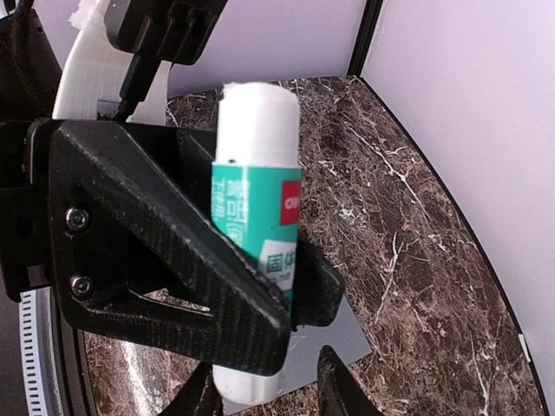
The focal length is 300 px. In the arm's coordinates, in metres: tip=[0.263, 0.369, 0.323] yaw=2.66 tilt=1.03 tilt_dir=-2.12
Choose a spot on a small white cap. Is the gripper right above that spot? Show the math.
Small white cap: pixel (258, 117)
Going straight down, the gripper lands at: (270, 359)
Error right in the picture: about -0.010 m
Error up in the picture: about 0.038 m
Picture right, in the arm's axes = (cos(yaw), sin(yaw)) = (cos(2.66), sin(2.66)) = (-0.886, 0.463)
Picture up, in the arm's axes = (-sin(yaw), cos(yaw)) = (-0.463, -0.886)
Move = error right * picture right + error up * picture up = -0.010 * (-0.886, 0.463) + 0.038 * (-0.463, -0.886) = (-0.009, -0.038) m
Target = tip + move = (0.263, 0.369) + (-0.009, -0.038) = (0.254, 0.331) m
Distance to move = sqrt((-0.009)^2 + (-0.038)^2) = 0.039 m
Lined up (within 0.02 m)? 0.039 >= 0.02, so no
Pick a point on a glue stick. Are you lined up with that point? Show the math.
Glue stick: pixel (255, 168)
Going straight down, the gripper lands at: (270, 359)
Error right in the picture: about -0.010 m
Error up in the picture: about 0.030 m
Picture right, in the arm's axes = (cos(yaw), sin(yaw)) = (cos(2.66), sin(2.66)) = (-0.886, 0.463)
Picture up, in the arm's axes = (-sin(yaw), cos(yaw)) = (-0.463, -0.886)
Move = error right * picture right + error up * picture up = -0.010 * (-0.886, 0.463) + 0.030 * (-0.463, -0.886) = (-0.005, -0.031) m
Target = tip + move = (0.263, 0.369) + (-0.005, -0.031) = (0.258, 0.338) m
Distance to move = sqrt((-0.005)^2 + (-0.031)^2) = 0.031 m
Lined up (within 0.02 m)? 0.031 >= 0.02, so no
